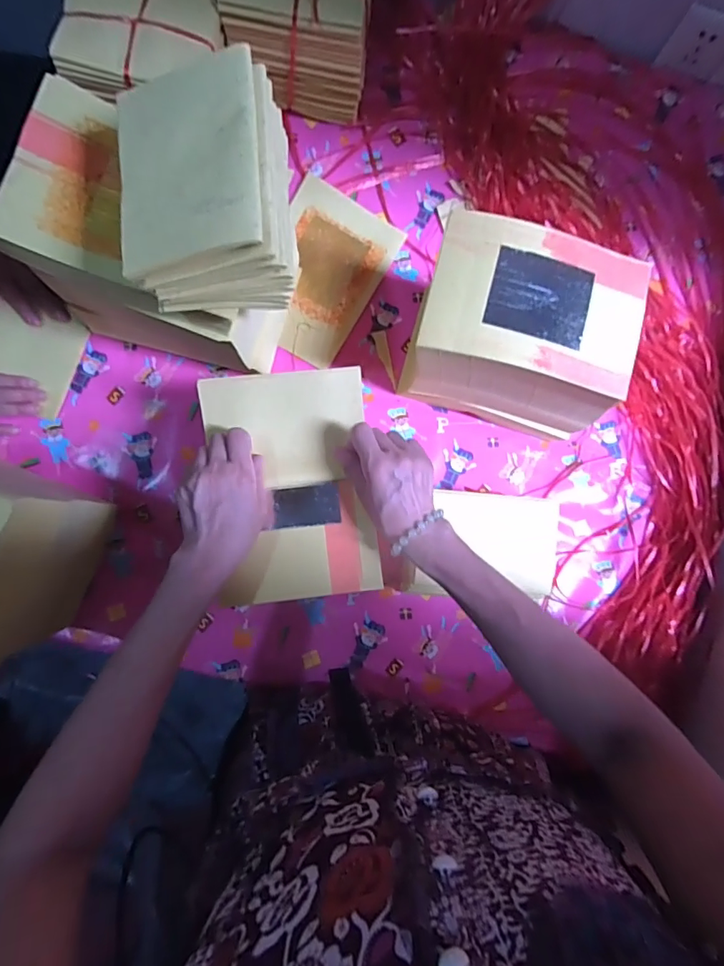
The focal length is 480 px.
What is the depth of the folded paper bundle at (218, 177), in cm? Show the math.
Endpoints: (208, 54), (216, 309)
True size ≈ 20.9 cm
Apparent size = √((216 − 208)² + (309 − 54)²) = 255 px
Distance from the camera = focal length × true size ÷ apparent size = 480 × 20.9 ÷ 255 = 39.3 cm
